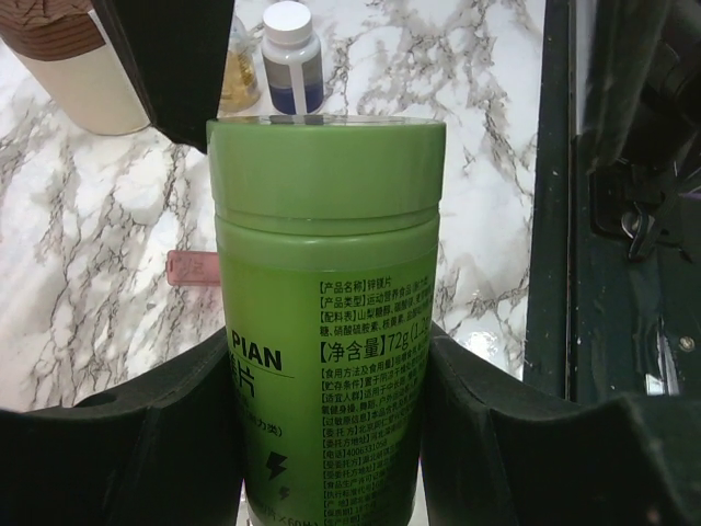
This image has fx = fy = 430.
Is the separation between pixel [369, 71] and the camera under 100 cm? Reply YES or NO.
YES

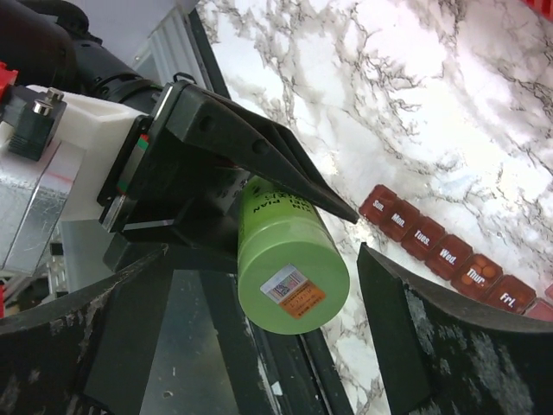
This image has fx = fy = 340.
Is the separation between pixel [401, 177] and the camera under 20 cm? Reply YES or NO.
NO

